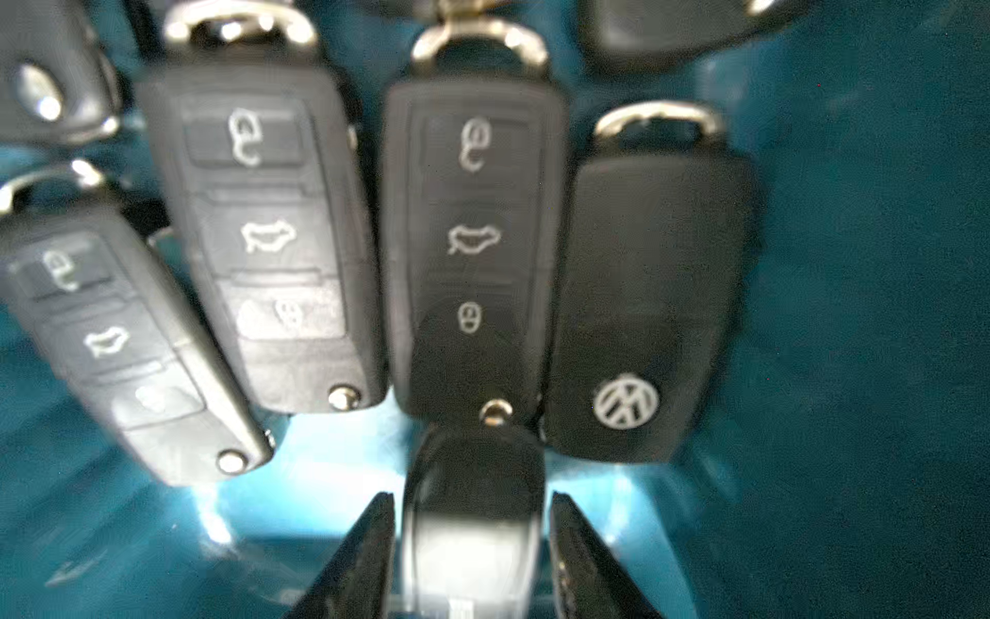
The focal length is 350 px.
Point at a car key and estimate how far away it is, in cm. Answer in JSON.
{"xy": [475, 515], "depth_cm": 7.7}
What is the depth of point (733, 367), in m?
0.067
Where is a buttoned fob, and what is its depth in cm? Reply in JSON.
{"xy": [472, 241], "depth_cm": 5.9}
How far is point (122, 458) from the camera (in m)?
0.090
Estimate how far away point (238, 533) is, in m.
0.116
